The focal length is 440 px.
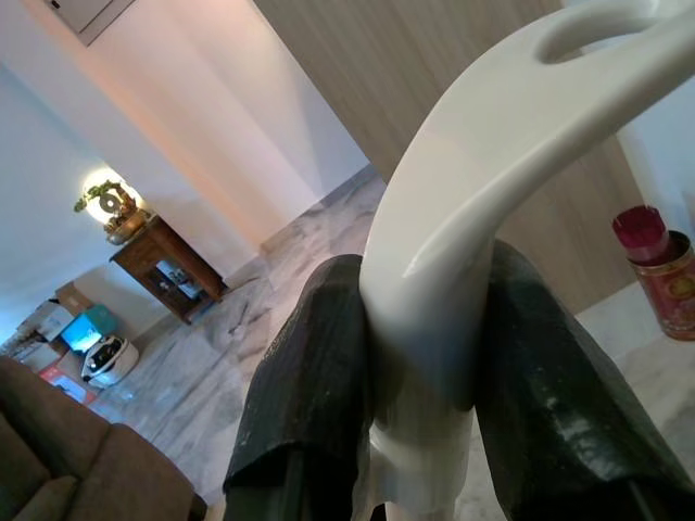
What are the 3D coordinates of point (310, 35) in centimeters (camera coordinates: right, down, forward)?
(-6.7, -40.8, 81.8)

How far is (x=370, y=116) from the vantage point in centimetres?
88.2

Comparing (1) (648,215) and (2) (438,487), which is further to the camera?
(1) (648,215)

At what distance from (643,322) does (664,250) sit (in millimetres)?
274

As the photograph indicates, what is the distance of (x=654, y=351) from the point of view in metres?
0.942

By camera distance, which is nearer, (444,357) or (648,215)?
(444,357)

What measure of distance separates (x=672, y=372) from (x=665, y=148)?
0.451m

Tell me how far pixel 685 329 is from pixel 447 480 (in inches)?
40.93

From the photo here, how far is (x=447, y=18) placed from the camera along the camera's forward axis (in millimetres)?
811

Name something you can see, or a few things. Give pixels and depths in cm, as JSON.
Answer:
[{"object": "red-topped can", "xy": [661, 272], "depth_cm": 82.3}]

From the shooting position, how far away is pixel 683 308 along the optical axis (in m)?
0.859

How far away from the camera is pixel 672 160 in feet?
2.581

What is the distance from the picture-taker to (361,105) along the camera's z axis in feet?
2.861

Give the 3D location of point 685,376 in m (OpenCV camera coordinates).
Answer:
(0.675, 0.242, 0.868)

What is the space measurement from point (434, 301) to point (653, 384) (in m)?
1.067

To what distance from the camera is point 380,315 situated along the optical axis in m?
0.068

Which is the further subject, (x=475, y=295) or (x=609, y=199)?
(x=609, y=199)

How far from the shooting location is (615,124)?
0.075m
